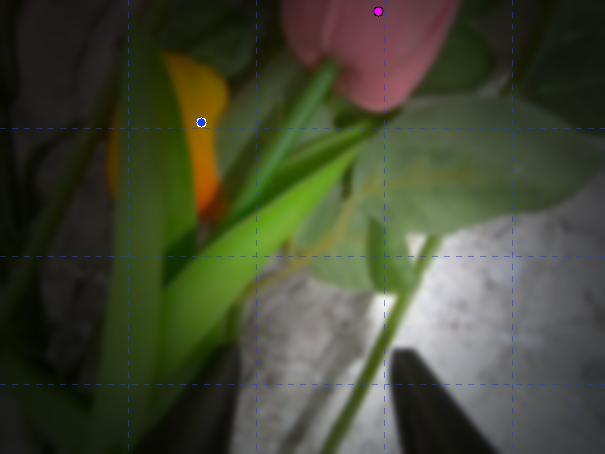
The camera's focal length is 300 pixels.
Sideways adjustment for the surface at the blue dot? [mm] About 29 mm to the left, I think.
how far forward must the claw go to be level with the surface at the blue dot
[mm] About 15 mm, forward only.
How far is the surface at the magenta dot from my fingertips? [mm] approx 92 mm
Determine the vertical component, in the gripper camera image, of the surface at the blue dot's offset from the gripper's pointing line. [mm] Move 68 mm up.
